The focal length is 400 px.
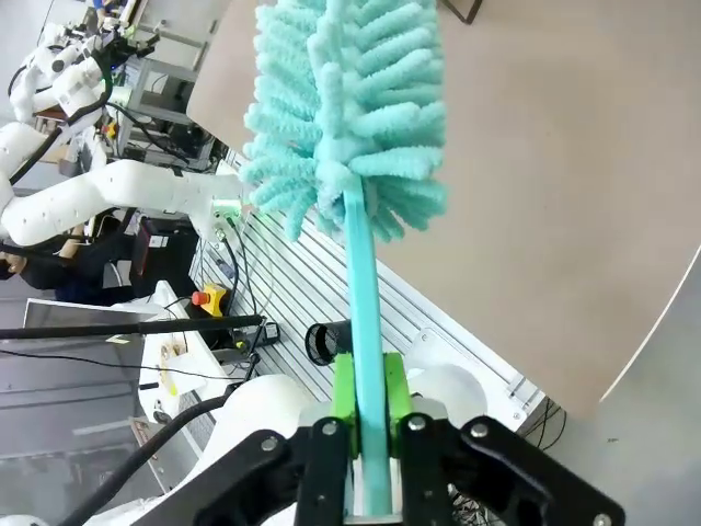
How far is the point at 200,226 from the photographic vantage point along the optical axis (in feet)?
3.348

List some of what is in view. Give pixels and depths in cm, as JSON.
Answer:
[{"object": "fluffy teal duster", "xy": [345, 99], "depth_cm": 13.5}]

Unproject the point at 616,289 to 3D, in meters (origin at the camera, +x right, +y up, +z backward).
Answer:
(0.291, -0.019, -0.364)

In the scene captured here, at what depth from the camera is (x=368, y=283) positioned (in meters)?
0.135

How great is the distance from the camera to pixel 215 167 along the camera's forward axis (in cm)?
256.5

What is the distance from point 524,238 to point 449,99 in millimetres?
219

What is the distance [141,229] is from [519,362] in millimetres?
2436

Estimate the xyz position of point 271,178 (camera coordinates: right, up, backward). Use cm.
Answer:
(-3.3, 3.9, -15.8)

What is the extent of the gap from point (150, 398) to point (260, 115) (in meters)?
1.419

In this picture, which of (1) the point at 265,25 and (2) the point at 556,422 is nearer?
(1) the point at 265,25

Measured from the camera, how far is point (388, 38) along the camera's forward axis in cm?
13.9

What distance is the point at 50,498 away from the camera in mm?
1827

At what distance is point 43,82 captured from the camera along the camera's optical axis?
4.833 ft

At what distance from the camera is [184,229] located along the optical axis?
2.394 meters

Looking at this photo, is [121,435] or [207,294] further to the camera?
[121,435]

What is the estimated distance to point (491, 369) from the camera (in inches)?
23.48

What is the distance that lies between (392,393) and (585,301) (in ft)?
1.189

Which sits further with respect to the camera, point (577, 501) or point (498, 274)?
point (498, 274)
